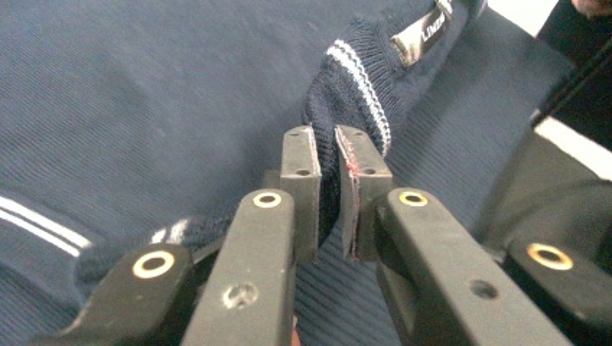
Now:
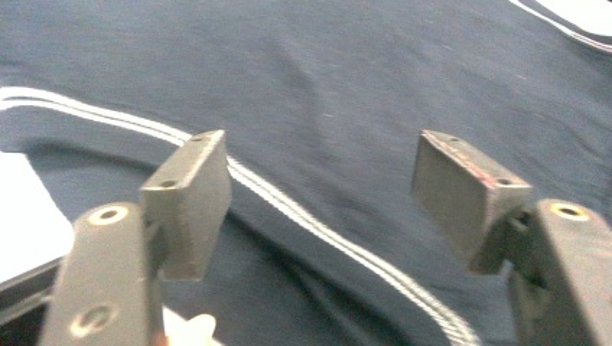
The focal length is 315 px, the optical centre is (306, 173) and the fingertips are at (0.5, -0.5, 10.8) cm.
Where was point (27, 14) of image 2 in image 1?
out of view
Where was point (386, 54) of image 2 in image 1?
[240, 45]
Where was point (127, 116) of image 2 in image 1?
out of view
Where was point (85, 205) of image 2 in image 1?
out of view
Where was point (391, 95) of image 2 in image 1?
[241, 94]
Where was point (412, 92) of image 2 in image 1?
[264, 86]
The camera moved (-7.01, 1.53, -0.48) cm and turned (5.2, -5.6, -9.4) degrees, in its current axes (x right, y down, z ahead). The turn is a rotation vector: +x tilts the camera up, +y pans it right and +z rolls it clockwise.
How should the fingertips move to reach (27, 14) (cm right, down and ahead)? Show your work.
Match in image 1: out of view, so can't triangulate
Depth by eye ≈ 18.6 cm
Right of the camera ≈ -16.6 cm
Down from the camera ≈ -9.5 cm
Offset = (right, down, depth) − fingertips = (-16.6, -9.5, 18.6) − (0.5, -0.5, 10.8) = (-17.1, -9.0, 7.8) cm
Between the fingers? no
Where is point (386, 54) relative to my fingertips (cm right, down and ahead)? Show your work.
Match in image 1: (240, 45)
Lens distortion: small
Without the rotation = (240, 45) rotated by (-5.2, 5.6, 9.4) degrees = (292, 72)
Disparity in x = 292 − 386 = -94 px
Pixels from centre = 292 − 306 = -14 px
Depth = (focal length × move right − pixels from centre × move ahead) / disparity = (315 × (-7.01) − (-14) × (-0.48)) / (-94) = (-2208.15 − 6.72) / (-94) = -2214.87 / (-94) = 23.6 cm
Right of the camera = (x − centre x) × depth / focal length = (386 − 306) × 23.6 / 315 = 6.0 cm
Down from the camera = (y − centre y) × depth / focal length = (54 − 173) × 23.6 / 315 = -8.9 cm
Offset = (right, down, depth) − fingertips = (6.0, -8.9, 23.6) − (0.5, -0.5, 10.8) = (5.5, -8.4, 12.8) cm
Between the fingers? no
